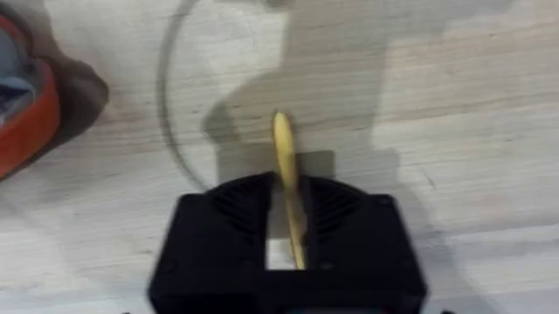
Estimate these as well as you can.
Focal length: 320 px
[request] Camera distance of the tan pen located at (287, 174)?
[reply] ~20.1 cm
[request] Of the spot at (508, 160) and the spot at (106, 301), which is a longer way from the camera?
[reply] the spot at (106, 301)
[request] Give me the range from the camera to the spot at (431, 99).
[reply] ~18.7 cm
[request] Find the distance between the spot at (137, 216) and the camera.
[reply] ~21.7 cm
